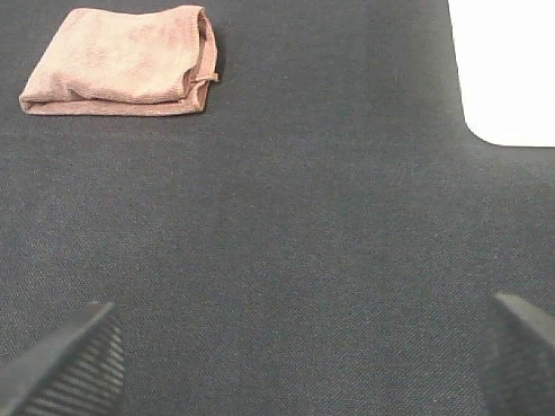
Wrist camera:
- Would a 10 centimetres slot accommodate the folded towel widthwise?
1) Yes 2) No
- 2)
